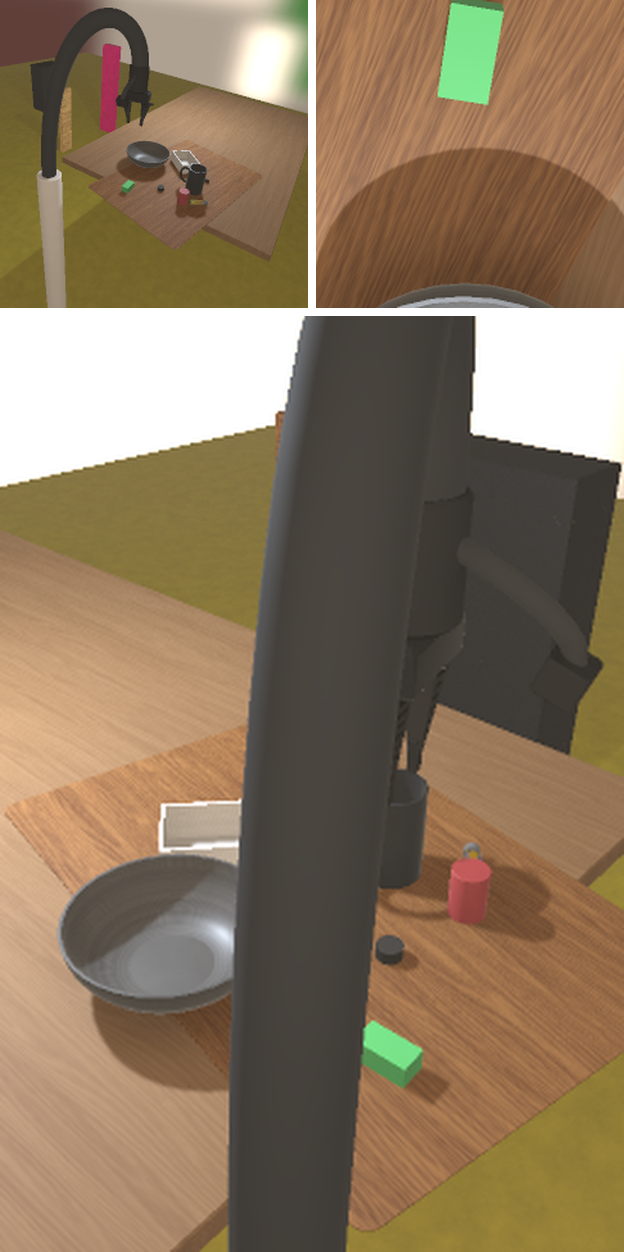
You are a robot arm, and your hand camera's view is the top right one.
Distance of point column 480, row 124 relative to the block near column 470, row 50? Give it in mm.
=> 54 millimetres
how far away is point column 438, row 122 from point column 379, row 218
Give it in mm.
=> 72 millimetres
How far is point column 402, row 30 to point column 527, row 21? Give it in mm.
=> 68 millimetres
Tell me how far into the scene point column 402, row 30 sits, measured from the camera. Give it in mm.
=> 372 millimetres
Estimate how far from the lens point column 520, row 206 is. Give it in mm.
=> 411 millimetres
Estimate how far from the lens point column 379, row 218 is. Give it in mm.
=> 417 millimetres
Depth to the block near column 470, row 50, please. Give it in mm.
=> 352 millimetres
How far away does point column 438, row 122 sit from the point where this was shot? Give it in mm.
=> 392 millimetres
